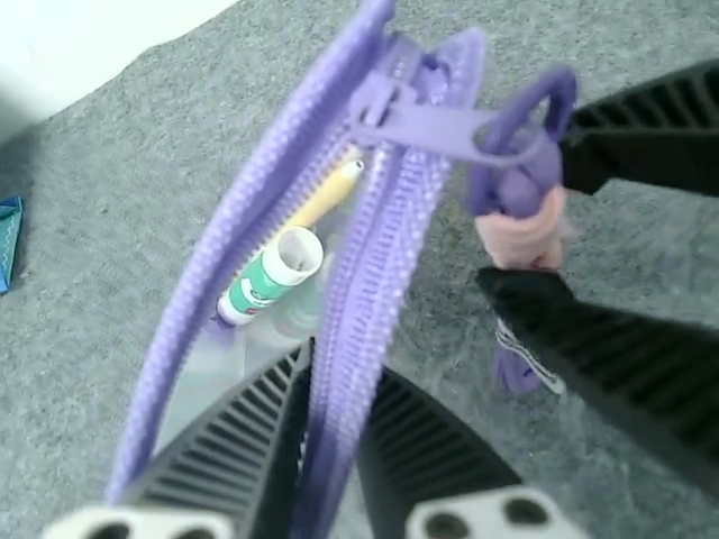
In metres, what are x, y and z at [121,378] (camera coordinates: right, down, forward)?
(-0.135, 0.063, 0.294)

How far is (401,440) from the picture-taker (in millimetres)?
87

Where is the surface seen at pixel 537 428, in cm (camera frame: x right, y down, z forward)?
(7.5, 6.5, 21.0)

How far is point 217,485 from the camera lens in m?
0.075

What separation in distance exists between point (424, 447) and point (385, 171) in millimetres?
46

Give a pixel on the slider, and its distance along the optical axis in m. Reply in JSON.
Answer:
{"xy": [388, 107], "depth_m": 0.074}

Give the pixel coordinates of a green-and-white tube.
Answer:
(264,282)

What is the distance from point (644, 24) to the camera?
269mm

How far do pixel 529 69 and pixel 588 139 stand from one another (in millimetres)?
213

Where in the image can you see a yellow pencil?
(327, 191)

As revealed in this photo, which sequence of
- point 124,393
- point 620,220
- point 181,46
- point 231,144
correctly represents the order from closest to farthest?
point 620,220 → point 124,393 → point 231,144 → point 181,46

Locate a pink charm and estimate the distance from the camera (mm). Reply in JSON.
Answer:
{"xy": [517, 236], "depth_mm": 84}

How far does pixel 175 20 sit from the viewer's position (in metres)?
0.394

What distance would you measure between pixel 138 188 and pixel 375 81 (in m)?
0.317

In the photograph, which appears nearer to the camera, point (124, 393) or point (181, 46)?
point (124, 393)

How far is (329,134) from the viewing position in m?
0.077

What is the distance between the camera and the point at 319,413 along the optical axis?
89mm

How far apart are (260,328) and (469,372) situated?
120 mm

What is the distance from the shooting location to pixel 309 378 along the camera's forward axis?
0.103m

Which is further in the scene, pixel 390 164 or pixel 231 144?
pixel 231 144

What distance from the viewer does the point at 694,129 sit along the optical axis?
82mm
